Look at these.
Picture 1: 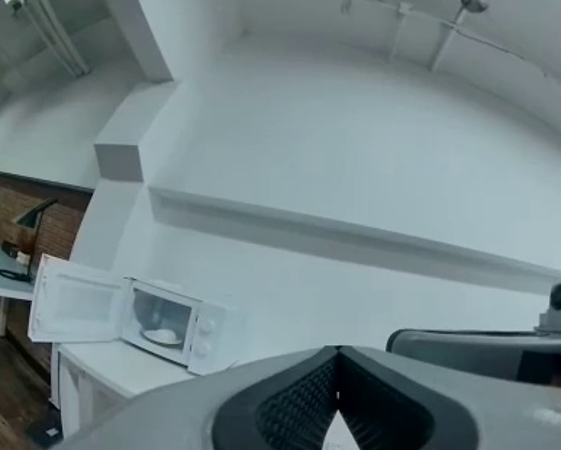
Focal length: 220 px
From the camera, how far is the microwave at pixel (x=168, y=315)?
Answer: Approximately 1.017m.
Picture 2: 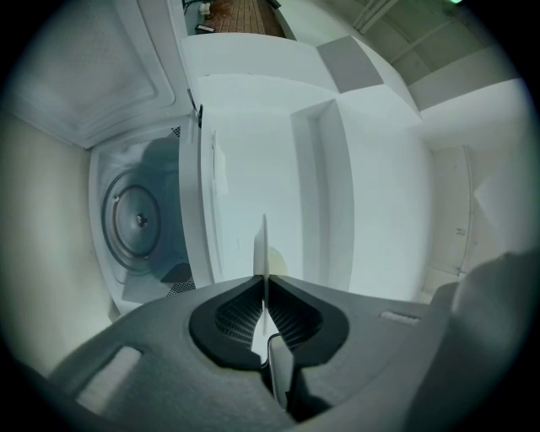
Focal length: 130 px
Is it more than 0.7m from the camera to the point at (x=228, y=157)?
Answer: Nope.
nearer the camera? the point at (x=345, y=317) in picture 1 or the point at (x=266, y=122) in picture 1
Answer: The point at (x=345, y=317) in picture 1.
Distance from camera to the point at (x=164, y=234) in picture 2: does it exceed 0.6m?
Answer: Nope.
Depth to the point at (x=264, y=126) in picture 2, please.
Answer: Approximately 0.505m.
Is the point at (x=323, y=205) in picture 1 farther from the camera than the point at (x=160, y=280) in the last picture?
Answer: Yep.
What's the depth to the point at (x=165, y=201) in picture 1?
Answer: Approximately 1.332m.
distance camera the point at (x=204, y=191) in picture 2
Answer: Approximately 0.161m.
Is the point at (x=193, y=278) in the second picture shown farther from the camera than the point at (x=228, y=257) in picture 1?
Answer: Nope.
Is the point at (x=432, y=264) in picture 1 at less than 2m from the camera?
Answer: Yep.
